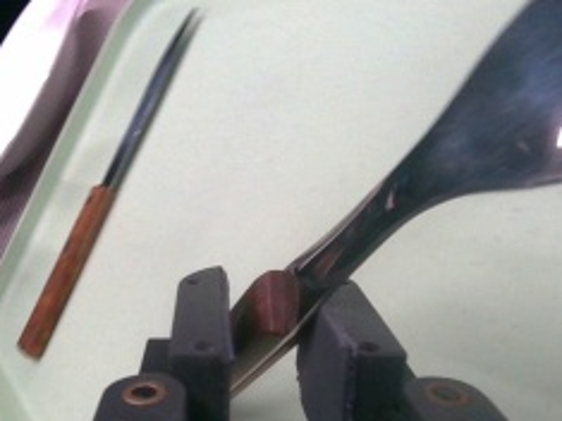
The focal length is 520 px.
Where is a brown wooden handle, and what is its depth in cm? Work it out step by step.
Position in the image: (44, 319)
Endpoints: (28, 352), (105, 188)
Size in the image = sqrt((105 - 28)**2 + (352 - 188)**2) = 181 px
Real size ~ 9.5 cm
Depth = focal length * real size / size in the image = 520 * 9.5 / 181 = 27.3 cm
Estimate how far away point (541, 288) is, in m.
0.113
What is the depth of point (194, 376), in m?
0.074
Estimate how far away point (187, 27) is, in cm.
27.7
